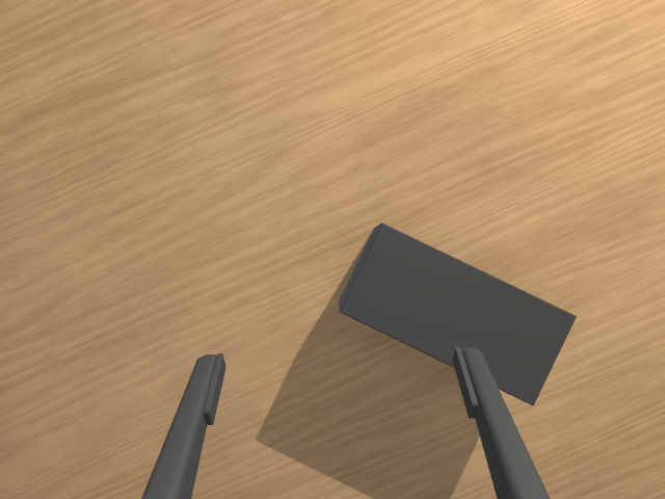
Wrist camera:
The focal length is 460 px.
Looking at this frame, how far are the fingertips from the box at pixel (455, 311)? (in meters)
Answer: 0.172
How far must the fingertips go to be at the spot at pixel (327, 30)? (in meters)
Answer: 0.296
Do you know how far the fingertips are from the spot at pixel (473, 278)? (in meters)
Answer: 0.177
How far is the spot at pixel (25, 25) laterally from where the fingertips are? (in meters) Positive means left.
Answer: 0.232
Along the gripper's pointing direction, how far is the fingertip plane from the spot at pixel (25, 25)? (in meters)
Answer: 0.303
